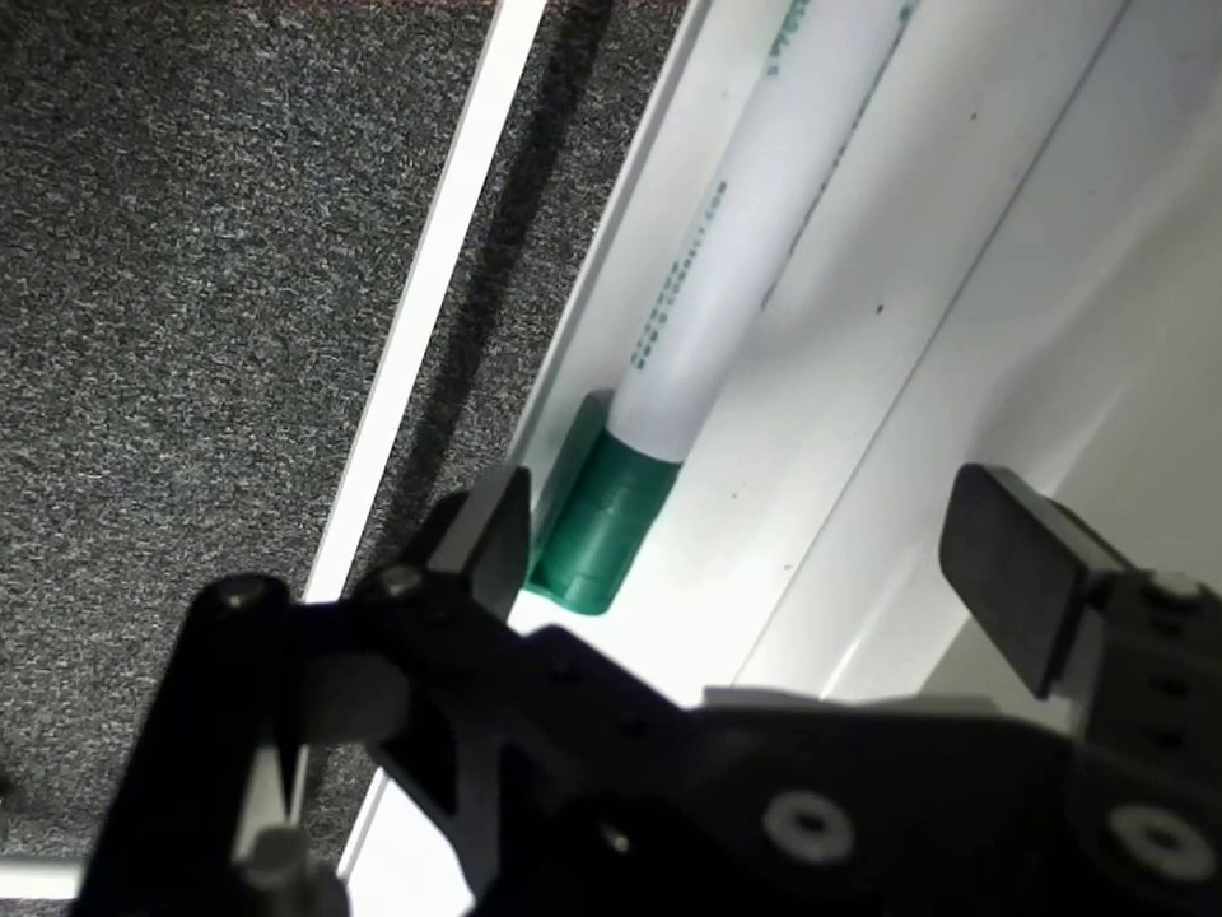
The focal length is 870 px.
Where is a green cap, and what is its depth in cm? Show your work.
Position in the image: (609, 516)
Edges: (563, 503), (641, 545)
Span in pixels = sqrt((641 - 563)^2 + (545 - 503)^2) = 89 px
Physical span: about 1.6 cm
Depth = focal length * physical span / span in pixels = 870 * 1.6 / 89 = 15.6 cm
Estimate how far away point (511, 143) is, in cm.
77.8
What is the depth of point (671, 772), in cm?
8.1
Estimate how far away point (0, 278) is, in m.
0.734
